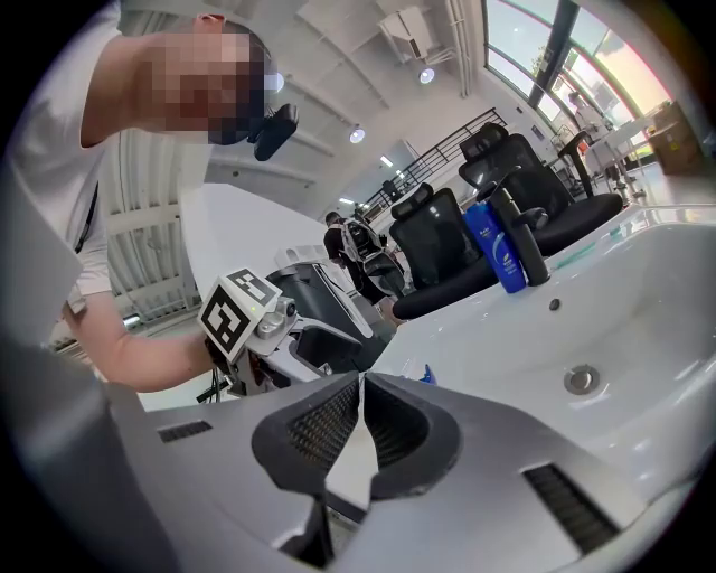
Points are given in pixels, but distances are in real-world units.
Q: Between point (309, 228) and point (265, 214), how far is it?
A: 3.1 ft
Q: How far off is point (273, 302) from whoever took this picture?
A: 0.6 ft
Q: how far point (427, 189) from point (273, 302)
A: 4.2 ft
